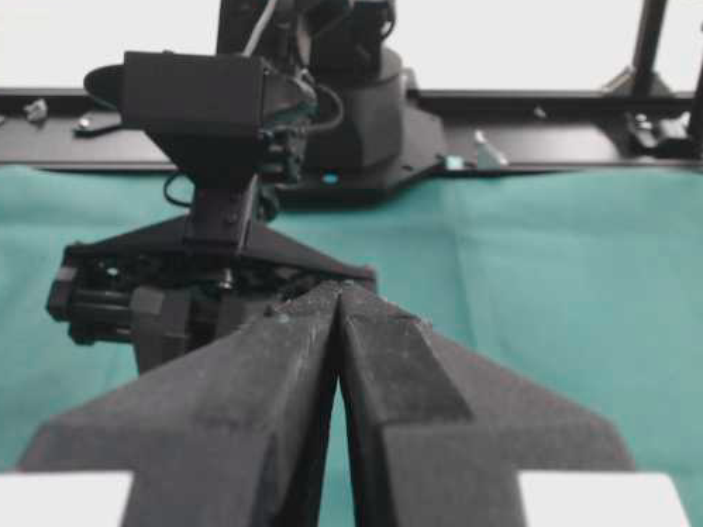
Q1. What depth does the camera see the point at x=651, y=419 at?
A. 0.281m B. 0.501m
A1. B. 0.501m

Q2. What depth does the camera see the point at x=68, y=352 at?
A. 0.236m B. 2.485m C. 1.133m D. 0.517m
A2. D. 0.517m

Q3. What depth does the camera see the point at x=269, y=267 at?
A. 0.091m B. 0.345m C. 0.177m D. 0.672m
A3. B. 0.345m

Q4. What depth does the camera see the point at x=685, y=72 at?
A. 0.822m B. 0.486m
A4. A. 0.822m

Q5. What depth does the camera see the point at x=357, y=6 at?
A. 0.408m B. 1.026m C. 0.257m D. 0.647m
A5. D. 0.647m

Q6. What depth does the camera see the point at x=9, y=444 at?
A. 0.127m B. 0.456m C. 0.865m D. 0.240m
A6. B. 0.456m

